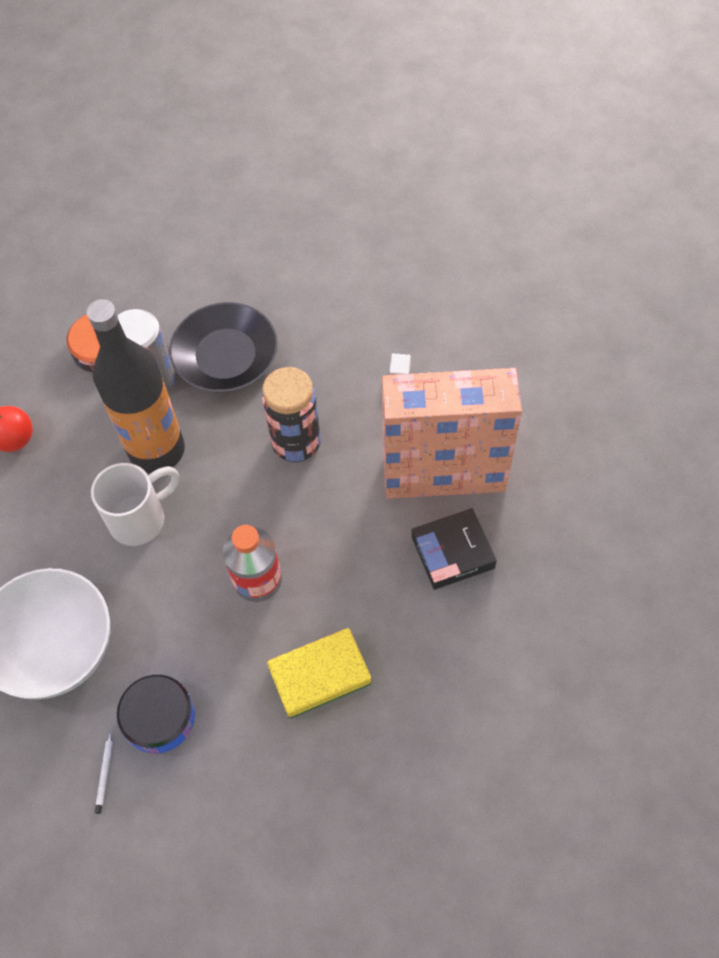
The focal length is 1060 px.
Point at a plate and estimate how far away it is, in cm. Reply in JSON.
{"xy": [223, 346], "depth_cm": 147.3}
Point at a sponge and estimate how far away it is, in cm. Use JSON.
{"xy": [319, 673], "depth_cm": 122.8}
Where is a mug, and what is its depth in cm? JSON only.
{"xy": [125, 496], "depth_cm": 136.1}
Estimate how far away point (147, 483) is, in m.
1.311
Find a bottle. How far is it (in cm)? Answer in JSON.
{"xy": [134, 394], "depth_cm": 122.2}
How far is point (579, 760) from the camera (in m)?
1.199
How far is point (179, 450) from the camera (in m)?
1.380
